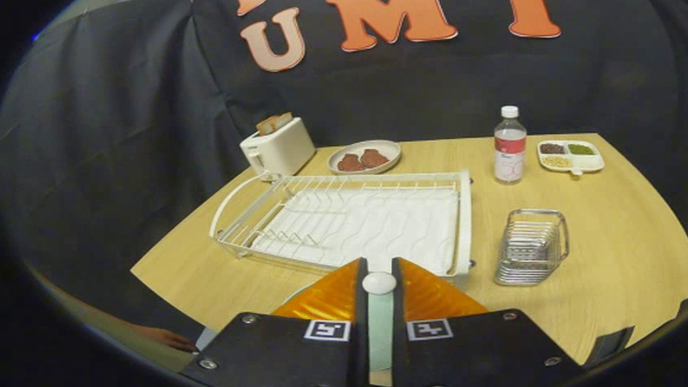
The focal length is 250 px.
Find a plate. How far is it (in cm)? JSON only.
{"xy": [387, 148], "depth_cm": 67.7}
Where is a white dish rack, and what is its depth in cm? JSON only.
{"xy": [322, 221], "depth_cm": 47.7}
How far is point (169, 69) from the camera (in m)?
0.692
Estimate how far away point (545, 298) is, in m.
0.216
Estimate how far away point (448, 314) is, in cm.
8.1
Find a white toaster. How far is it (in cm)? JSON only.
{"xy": [279, 152], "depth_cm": 63.4}
